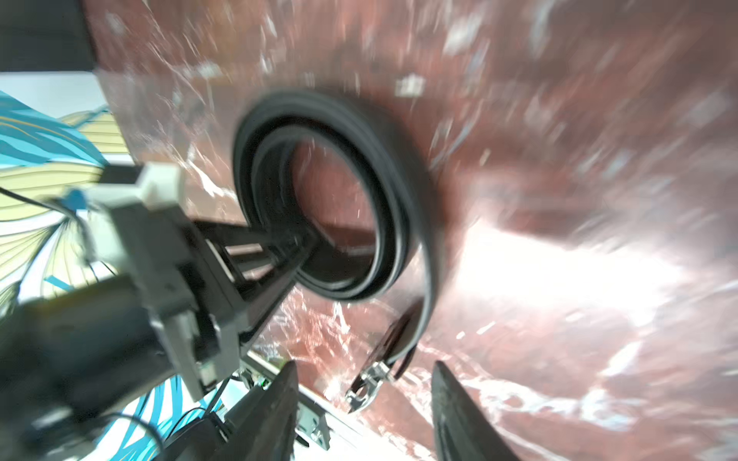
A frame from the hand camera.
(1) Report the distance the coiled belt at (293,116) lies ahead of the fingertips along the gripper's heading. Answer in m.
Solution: 0.084
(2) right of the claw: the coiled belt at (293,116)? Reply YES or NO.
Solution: NO
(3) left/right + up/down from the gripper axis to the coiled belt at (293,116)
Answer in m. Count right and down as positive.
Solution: -0.038, -0.075
